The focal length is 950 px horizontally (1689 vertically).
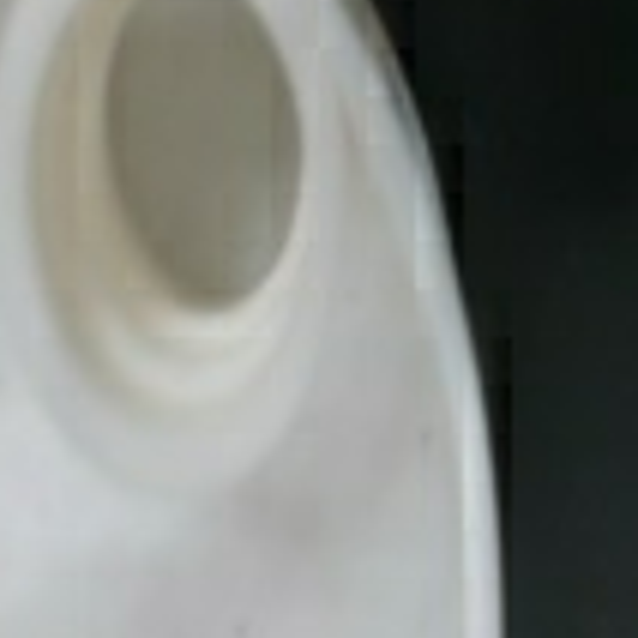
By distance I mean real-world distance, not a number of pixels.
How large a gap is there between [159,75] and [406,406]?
3.5 cm

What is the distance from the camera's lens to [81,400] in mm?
91

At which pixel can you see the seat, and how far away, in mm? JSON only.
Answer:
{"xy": [105, 340], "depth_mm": 95}

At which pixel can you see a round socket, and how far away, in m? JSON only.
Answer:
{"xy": [177, 129], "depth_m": 0.111}

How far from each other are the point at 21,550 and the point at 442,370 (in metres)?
0.054

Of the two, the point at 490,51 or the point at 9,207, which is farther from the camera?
the point at 490,51

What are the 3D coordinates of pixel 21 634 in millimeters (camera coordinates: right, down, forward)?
(-35, 21, 118)

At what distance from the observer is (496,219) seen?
0.385 feet

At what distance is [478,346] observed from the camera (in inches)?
4.72

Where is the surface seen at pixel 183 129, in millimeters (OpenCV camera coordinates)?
(-15, -12, 111)

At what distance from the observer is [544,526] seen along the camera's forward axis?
12.3 cm

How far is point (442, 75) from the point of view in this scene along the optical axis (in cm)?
11.5

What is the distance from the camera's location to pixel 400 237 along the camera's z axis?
3.51 inches

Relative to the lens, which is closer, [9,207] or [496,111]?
[9,207]

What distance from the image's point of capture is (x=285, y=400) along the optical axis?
0.305ft

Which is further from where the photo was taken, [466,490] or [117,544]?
[117,544]

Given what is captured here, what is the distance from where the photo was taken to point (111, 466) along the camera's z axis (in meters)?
0.092
